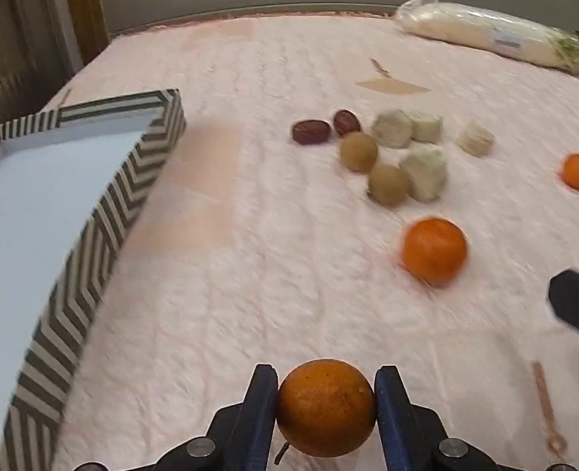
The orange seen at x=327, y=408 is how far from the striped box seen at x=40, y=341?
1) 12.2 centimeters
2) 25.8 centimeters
1) 12.2 centimeters
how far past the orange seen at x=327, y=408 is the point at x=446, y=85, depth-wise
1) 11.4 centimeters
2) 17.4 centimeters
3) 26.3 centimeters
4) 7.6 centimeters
3) 26.3 centimeters
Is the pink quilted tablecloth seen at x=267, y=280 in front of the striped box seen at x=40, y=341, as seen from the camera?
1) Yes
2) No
2) No
